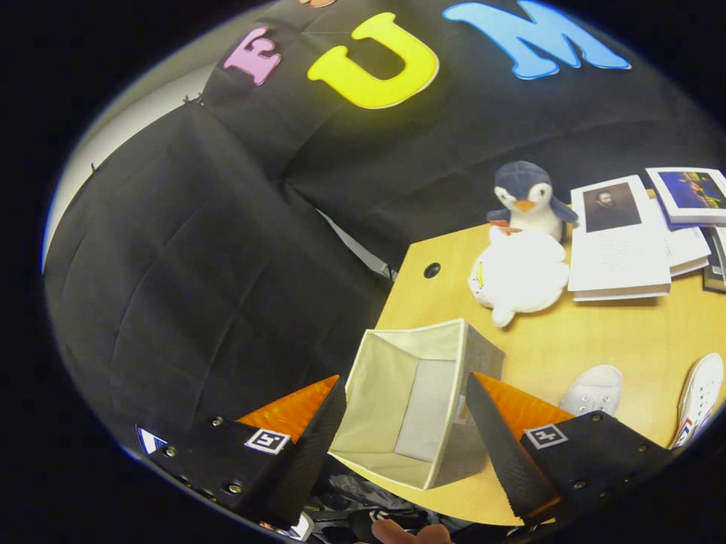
**Question:** From where this photo was taken, how far away is the spot at <262, 186>? Give it in meters. Tell me briefly.
**Answer:** Somewhere near 0.963 m.

**Question:** Is the camera closer to the penguin plush @ <528, 197> than to the spot at <385, 147>? Answer yes or no.
**Answer:** yes

**Question:** need distance the beige fabric storage box @ <409, 396> to the penguin plush @ <528, 197>
Give it in meters. Tell me briefly.
**Answer:** 0.500 m

**Question:** Now find how far the spot at <385, 147> is from the spot at <305, 359>. Give it in meters. Tell me briefly.
**Answer:** About 0.938 m, straight-line.

**Question:** What's the camera-distance offset of the spot at <386, 278> beyond the spot at <600, 271>? Give it in meters. Tell me briefly.
**Answer:** The gap is 0.959 m.

